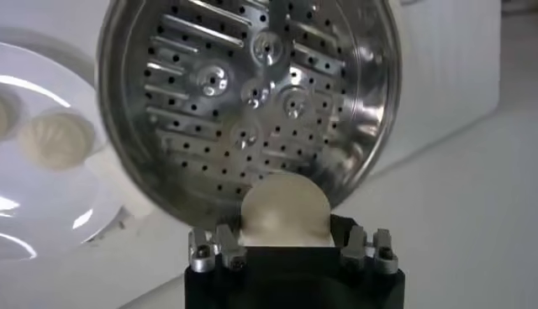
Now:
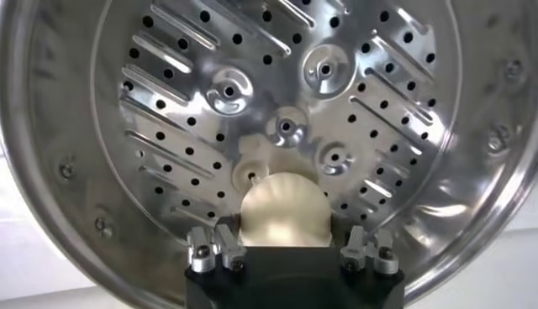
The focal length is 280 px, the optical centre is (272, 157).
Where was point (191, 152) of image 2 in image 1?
[199, 129]
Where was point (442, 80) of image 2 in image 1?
[340, 34]
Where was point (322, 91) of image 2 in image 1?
[269, 62]
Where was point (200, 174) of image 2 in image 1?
[208, 142]
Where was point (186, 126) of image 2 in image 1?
[191, 111]
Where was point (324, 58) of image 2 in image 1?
[264, 41]
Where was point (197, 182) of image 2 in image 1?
[208, 149]
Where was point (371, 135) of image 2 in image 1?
[311, 81]
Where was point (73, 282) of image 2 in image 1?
[125, 295]
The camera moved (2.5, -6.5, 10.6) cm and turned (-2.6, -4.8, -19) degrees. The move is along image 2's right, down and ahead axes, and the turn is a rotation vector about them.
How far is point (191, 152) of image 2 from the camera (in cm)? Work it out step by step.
In image 1: (199, 129)
Lens distortion: small
With the camera's turn undone = (199, 129) rotated by (2.6, 4.8, 19) degrees = (238, 99)
Shift in y = 99 − 152 = -53 px
Pixels from centre = 99 − 157 = -58 px
Depth = (focal length × move down − pixels from centre × move ahead) ÷ shift = (280 × (-6.5) − (-58) × 10.6) ÷ (-53) = (-1820 − (-614.8)) ÷ (-53) = -1205.2 ÷ (-53) = 22.7 cm
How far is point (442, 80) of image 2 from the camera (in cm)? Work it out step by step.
In image 1: (340, 34)
Lens distortion: small
With the camera's turn undone = (340, 34) rotated by (2.6, 4.8, 19) degrees = (407, 49)
Shift in x = 407 − 442 = -35 px
Pixels from centre = 407 − 272 = 135 px
Depth = (focal length × move right − pixels from centre × move ahead) ÷ shift = (280 × 2.5 − 135 × 10.6) ÷ (-35) = (700 − 1431) ÷ (-35) = -731 ÷ (-35) = 20.9 cm
